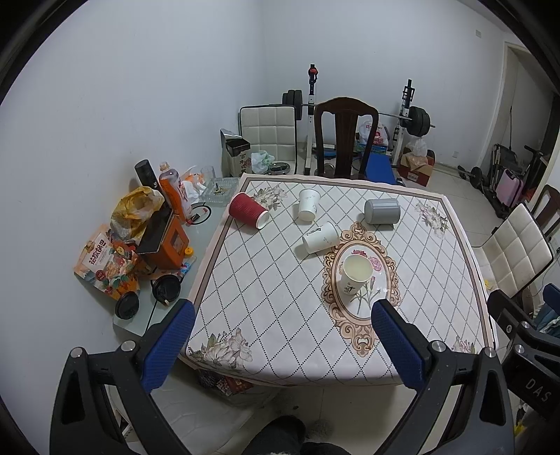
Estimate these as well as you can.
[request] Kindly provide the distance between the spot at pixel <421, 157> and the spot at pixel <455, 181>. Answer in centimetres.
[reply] 78.8 cm
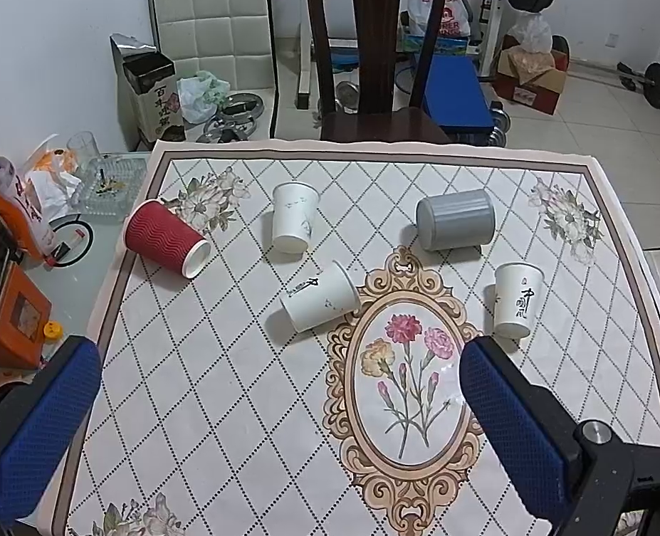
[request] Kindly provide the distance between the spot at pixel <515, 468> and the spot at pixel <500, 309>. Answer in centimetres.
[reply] 43.9 cm
